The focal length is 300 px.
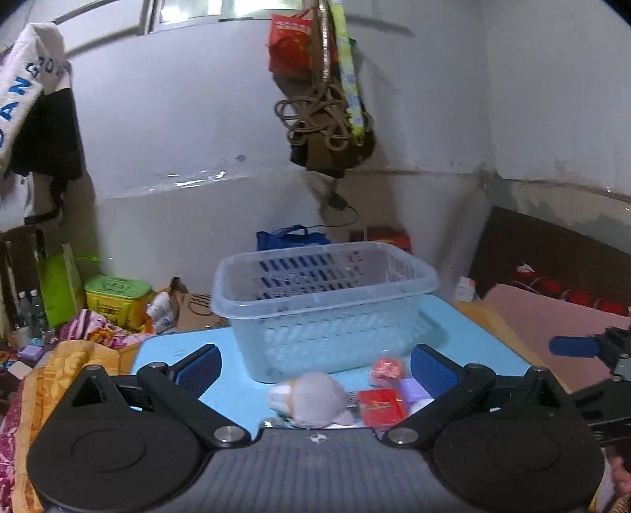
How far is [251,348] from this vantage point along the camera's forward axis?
1.116 ft

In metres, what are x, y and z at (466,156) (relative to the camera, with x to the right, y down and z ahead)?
(0.718, -0.583, 1.170)

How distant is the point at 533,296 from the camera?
2.729 ft

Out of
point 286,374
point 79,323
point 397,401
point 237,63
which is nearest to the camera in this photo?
point 397,401

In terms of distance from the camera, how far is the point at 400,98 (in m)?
1.02

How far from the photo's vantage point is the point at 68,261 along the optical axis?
0.81 m

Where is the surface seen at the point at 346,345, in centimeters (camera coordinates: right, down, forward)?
(4.0, 8.4, 37.0)

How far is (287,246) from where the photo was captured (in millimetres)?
1034

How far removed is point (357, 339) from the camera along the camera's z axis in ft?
1.21

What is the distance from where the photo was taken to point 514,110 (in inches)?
38.39

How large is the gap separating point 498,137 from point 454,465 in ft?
5.22

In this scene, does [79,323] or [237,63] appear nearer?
[79,323]

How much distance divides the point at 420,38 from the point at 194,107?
1027 millimetres

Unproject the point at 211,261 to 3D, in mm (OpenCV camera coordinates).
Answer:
(-405, -74, 1106)

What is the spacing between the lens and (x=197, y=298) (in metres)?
1.13

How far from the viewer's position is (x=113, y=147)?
33.54 inches

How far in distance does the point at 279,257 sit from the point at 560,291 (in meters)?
1.01

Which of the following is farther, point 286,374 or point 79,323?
point 79,323

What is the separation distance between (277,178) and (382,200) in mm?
440

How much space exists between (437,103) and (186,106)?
1.05m

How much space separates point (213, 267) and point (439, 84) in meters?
1.27

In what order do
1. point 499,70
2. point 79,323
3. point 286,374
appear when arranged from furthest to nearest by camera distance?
point 499,70 > point 79,323 > point 286,374

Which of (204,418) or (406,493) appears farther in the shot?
(204,418)
